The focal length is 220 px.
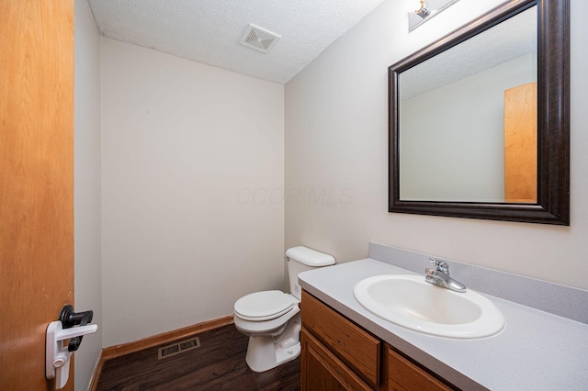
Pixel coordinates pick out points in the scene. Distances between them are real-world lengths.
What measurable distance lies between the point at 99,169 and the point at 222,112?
105cm

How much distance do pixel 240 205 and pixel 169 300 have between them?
1.00 metres

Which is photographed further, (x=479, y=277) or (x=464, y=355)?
(x=479, y=277)

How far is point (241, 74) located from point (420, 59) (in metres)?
1.61

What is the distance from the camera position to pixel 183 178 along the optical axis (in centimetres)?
193

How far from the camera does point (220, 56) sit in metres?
1.89

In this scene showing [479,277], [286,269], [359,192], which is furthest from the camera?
[286,269]

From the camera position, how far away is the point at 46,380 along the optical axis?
48cm

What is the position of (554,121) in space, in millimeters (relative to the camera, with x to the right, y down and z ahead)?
(898, -255, 774)

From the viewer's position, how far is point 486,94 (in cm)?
97

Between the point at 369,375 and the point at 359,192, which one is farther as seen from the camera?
the point at 359,192

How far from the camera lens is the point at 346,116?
163cm

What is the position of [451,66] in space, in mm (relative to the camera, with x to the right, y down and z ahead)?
(759, -622, 1082)

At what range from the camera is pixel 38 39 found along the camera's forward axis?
1.51 feet

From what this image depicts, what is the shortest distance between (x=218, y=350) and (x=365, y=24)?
2.58 m

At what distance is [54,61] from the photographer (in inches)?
21.1

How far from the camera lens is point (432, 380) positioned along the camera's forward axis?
1.94 ft

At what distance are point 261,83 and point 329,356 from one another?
232 centimetres

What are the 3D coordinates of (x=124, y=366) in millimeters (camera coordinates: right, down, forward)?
(-1207, 1220, 1599)

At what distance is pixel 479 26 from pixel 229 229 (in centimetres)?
211

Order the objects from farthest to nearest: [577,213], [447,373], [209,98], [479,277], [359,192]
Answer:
[209,98], [359,192], [479,277], [577,213], [447,373]

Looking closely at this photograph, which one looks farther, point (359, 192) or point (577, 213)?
point (359, 192)

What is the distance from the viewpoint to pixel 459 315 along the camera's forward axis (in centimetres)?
89
